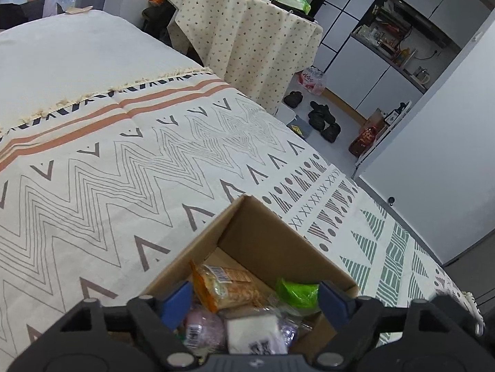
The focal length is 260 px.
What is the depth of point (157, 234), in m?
0.283
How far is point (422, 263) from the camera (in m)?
0.519
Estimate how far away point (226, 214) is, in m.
0.222
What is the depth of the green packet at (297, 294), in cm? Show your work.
True size ≈ 2.7 cm
Endpoints: (295, 308), (299, 283)
Size in pixels = √((299 - 295)² + (308 - 283)²) = 25 px
Distance = focal length · true size / size in pixels = 260 · 2.7 / 25 = 28.1 cm
